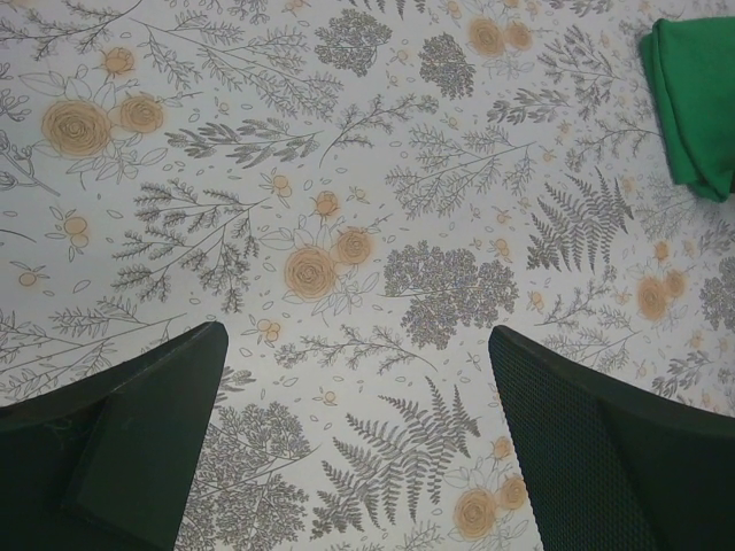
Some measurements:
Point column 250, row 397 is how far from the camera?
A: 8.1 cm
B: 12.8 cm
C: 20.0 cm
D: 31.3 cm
D
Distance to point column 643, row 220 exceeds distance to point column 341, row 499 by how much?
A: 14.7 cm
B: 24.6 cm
A
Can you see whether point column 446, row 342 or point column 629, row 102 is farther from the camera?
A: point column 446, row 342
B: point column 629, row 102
B
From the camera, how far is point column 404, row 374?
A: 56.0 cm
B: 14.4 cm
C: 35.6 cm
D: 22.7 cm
C
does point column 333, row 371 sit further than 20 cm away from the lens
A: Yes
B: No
A
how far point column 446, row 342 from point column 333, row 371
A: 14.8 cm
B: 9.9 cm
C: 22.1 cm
B
